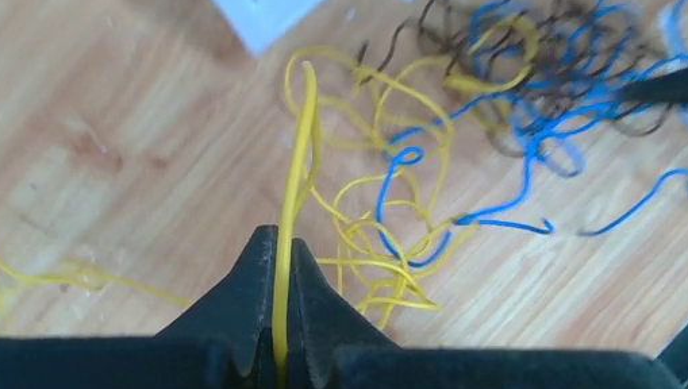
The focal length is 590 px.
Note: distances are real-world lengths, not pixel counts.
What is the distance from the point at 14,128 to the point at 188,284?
0.366ft

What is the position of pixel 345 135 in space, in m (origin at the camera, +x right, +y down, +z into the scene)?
(0.000, -0.029, 0.286)

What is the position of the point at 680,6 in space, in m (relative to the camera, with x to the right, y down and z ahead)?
(0.167, -0.095, 0.305)

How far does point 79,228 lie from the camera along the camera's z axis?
271 mm

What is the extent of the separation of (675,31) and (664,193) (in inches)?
3.22

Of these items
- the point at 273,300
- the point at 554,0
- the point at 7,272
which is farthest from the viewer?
the point at 554,0

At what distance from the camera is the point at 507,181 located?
0.301 m

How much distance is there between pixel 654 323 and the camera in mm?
322

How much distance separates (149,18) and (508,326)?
235mm

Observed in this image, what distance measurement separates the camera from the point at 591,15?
0.298m

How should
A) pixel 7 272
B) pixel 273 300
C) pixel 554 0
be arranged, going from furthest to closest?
pixel 554 0
pixel 7 272
pixel 273 300

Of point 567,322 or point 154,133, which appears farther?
point 567,322

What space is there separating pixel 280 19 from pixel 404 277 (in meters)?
0.140

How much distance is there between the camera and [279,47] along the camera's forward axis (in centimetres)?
27.6

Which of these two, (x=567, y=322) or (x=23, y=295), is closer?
(x=23, y=295)

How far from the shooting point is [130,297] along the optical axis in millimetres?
278

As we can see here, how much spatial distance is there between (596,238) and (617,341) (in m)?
0.056

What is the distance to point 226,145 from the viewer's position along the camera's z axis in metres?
0.277

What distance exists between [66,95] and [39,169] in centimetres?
3.8

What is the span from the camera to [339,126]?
0.934 feet

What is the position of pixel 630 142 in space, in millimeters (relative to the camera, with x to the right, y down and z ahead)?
(143, -27, 309)

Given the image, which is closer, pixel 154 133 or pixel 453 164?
pixel 154 133

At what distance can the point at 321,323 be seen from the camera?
8.8cm
